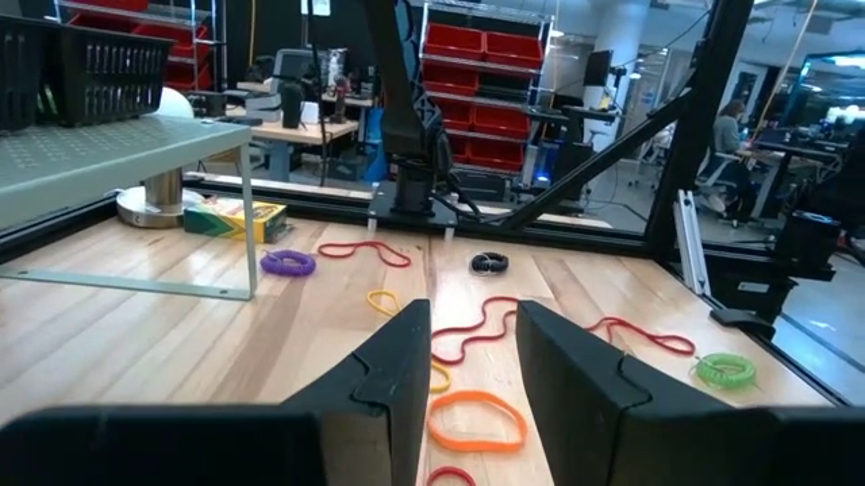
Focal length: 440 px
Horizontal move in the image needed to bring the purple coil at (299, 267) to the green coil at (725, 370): right.
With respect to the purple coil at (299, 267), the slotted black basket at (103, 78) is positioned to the left in the frame.
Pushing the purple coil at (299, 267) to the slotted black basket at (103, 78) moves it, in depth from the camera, closer
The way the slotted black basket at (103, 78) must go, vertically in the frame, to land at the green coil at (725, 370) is down.
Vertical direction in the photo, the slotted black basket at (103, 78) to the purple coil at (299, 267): down.
